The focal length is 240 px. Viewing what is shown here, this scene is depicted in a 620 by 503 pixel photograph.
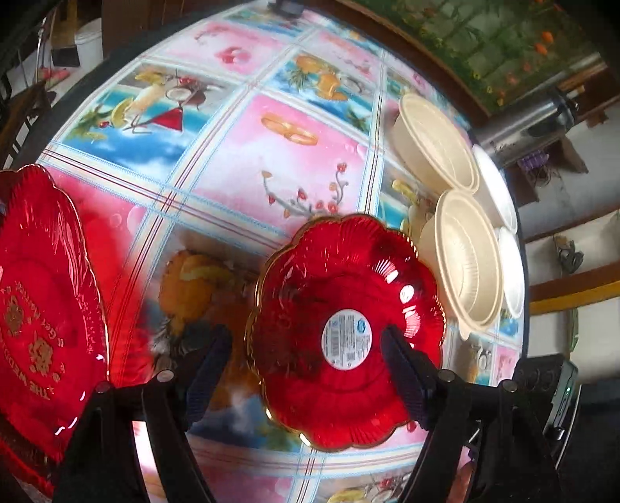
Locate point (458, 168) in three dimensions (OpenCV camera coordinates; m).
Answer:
(0.201, -0.116, 0.270)

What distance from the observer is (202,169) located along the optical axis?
0.488 ft

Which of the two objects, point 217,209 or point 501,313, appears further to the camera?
point 501,313

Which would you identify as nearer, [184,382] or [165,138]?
[184,382]

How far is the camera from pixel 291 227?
0.166 meters

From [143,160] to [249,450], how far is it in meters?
0.206

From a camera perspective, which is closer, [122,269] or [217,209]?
[122,269]

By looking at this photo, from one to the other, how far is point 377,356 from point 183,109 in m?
0.250

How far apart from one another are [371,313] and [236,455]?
139 millimetres

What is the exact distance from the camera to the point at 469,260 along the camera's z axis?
0.238 metres

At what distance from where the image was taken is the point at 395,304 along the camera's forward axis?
0.568 ft

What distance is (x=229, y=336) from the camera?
0.331 feet

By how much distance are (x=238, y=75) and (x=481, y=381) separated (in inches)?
18.31

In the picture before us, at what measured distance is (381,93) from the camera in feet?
0.939

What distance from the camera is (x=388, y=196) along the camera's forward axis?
218 mm

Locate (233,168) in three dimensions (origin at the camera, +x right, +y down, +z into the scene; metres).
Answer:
(-0.055, -0.060, 0.159)

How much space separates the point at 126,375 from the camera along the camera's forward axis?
0.094 metres

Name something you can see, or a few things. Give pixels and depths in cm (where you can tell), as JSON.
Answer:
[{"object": "fruit-patterned tablecloth", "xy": [239, 162], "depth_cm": 16.2}, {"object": "steel flask", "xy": [524, 124]}, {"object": "red scalloped plate", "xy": [310, 310], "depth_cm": 15.2}]
